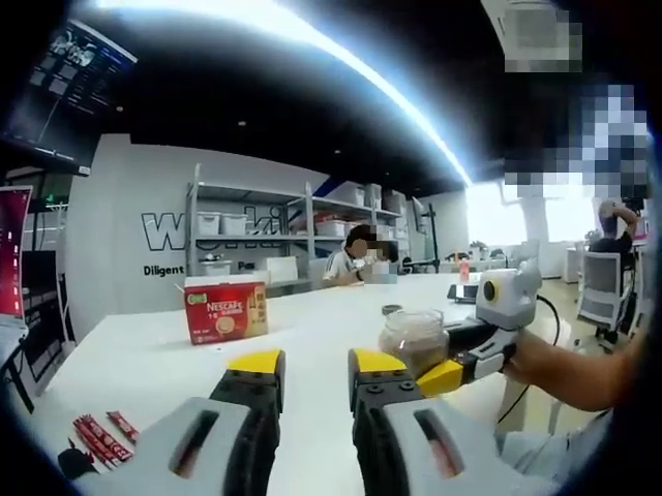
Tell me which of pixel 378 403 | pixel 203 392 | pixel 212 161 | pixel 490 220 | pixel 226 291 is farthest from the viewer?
pixel 490 220

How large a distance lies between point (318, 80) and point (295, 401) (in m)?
2.535

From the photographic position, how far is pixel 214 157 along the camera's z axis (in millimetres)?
2600

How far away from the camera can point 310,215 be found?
280.6 centimetres

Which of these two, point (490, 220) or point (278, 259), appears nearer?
point (278, 259)

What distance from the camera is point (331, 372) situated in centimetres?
38.7

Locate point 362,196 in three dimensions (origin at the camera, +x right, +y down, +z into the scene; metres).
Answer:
(0.693, -0.962, 3.793)

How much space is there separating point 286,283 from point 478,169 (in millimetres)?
5077

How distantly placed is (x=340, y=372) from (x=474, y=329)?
0.900ft

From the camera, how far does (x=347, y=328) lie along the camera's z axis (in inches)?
26.08

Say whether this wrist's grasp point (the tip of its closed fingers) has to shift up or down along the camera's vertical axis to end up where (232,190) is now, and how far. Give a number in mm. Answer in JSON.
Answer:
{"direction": "up", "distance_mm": 749}

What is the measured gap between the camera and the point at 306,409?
0.267 metres

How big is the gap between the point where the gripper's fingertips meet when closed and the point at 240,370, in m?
0.054

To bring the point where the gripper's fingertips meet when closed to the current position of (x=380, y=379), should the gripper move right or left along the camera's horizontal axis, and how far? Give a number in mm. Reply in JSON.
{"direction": "right", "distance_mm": 26}

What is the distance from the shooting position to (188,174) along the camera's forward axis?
7.702ft

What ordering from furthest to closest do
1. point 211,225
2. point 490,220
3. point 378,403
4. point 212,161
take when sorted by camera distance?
point 490,220 → point 212,161 → point 211,225 → point 378,403

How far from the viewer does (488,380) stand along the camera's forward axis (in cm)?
23.9

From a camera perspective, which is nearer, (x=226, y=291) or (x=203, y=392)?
(x=203, y=392)

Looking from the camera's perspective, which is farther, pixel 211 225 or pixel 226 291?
pixel 211 225

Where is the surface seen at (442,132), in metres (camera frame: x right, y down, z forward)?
(1.956, -1.946, 2.830)

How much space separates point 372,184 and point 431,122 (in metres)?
1.789

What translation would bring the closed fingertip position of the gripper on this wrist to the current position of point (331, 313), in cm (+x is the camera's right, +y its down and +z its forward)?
(3.4, 20.6, 73.8)

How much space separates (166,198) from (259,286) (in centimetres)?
245.6

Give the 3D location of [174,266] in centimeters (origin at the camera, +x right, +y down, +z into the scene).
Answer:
(-182.8, 19.1, 221.1)

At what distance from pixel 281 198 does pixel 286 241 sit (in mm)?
660

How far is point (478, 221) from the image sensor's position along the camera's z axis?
4.567m

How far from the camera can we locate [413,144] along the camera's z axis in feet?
10.435
